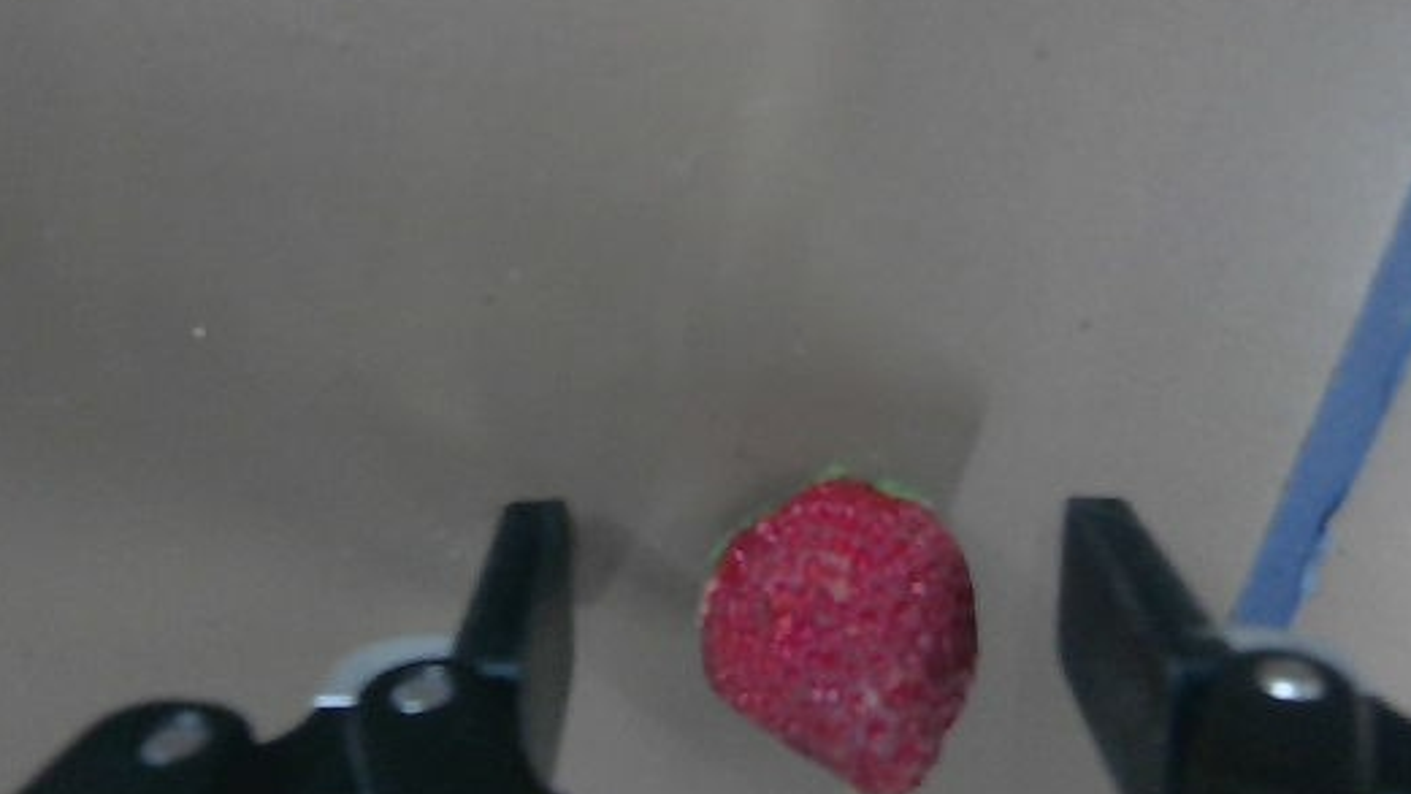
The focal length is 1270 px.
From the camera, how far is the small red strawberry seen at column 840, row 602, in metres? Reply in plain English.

Looking through the camera, the small red strawberry seen at column 840, row 602 is about 0.14 metres away.

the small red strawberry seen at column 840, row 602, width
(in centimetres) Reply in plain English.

The width across the small red strawberry seen at column 840, row 602 works out to 3 centimetres.

